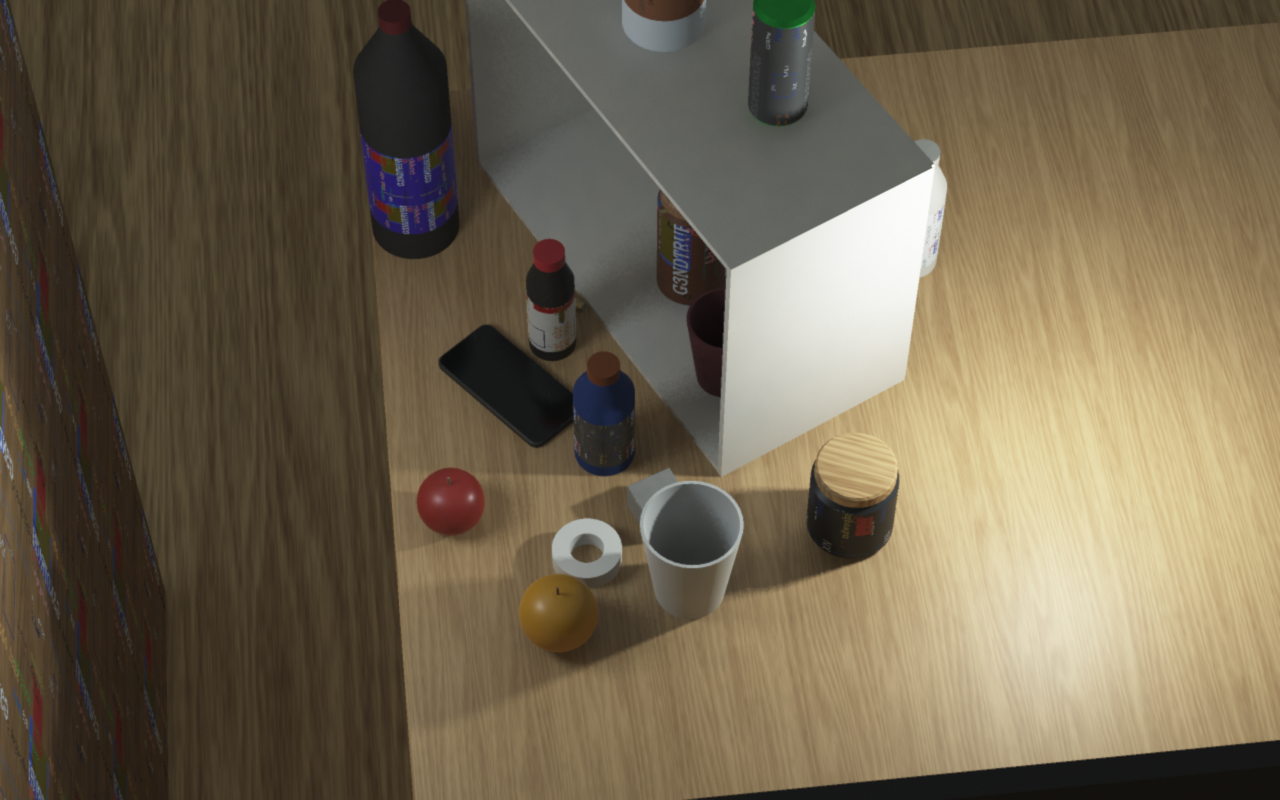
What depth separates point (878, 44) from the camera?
4194mm

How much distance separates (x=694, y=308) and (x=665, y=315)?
10.5cm

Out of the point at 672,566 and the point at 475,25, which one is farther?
the point at 475,25

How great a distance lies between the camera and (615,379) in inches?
98.69

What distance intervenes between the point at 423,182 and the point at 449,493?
0.327 m

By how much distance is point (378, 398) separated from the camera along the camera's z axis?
381.1 centimetres

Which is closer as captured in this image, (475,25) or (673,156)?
(673,156)

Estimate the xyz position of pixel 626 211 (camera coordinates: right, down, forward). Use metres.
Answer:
(-0.014, -0.190, 2.780)

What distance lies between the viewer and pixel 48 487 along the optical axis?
8.825ft

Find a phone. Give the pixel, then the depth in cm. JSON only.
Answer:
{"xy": [510, 385], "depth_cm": 265.4}

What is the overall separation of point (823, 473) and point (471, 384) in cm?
37.7

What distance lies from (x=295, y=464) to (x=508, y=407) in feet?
3.816

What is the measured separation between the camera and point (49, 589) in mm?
2638

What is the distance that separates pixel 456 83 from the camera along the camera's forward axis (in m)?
4.146

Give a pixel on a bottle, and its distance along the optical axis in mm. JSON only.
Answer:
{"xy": [406, 137], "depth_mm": 2602}

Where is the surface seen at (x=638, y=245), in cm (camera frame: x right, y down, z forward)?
(-0.2, -15.4, 275.5)

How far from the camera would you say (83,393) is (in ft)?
9.861

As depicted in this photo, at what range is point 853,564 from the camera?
254.8cm

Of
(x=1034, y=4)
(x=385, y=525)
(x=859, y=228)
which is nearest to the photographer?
(x=859, y=228)
